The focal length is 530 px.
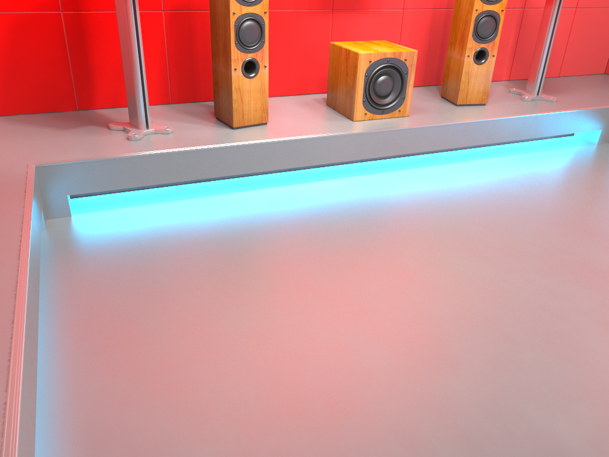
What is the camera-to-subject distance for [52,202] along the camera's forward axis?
2.25 meters

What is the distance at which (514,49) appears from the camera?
12.6ft

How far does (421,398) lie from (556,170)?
209cm

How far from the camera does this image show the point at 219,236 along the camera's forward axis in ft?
7.22

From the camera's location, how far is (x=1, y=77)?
2660 mm

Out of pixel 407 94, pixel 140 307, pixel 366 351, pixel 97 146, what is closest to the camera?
pixel 366 351

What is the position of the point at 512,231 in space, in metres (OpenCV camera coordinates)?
(0.92, 0.01, 2.33)

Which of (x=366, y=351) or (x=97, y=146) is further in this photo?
(x=97, y=146)

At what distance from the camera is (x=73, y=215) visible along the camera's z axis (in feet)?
7.62

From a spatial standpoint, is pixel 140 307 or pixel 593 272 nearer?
pixel 140 307

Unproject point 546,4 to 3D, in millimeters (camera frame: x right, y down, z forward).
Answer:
(1506, -1394, 3285)

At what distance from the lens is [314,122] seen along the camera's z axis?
2834mm

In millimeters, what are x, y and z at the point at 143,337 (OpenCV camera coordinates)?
(-497, 334, 1625)

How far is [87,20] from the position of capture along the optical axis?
8.84 ft

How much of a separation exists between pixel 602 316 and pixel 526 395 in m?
0.55

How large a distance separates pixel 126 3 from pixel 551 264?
2.08 m

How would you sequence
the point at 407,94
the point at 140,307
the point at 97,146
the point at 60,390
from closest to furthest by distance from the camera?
the point at 60,390 → the point at 140,307 → the point at 97,146 → the point at 407,94

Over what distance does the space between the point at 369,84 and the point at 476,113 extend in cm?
73

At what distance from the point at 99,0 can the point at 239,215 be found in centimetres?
136

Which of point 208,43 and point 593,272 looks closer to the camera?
point 593,272

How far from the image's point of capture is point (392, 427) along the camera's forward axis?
1.35 metres

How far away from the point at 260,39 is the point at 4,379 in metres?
1.94

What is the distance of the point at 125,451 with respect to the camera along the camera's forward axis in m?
1.26
